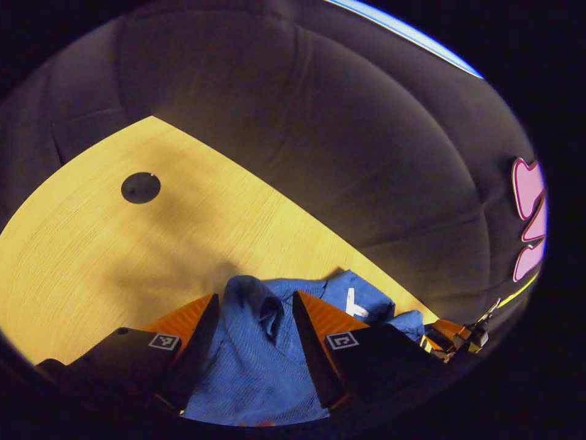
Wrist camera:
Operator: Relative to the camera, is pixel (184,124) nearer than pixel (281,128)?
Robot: No
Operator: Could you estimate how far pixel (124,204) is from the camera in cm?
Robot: 22.6
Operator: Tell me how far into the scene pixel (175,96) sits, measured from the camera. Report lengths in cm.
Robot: 23.7
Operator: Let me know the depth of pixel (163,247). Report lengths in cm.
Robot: 23.6
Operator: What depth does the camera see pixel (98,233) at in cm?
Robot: 17.9
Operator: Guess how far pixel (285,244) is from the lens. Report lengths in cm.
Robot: 34.8
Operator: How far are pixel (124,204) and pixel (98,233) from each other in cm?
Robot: 7.2
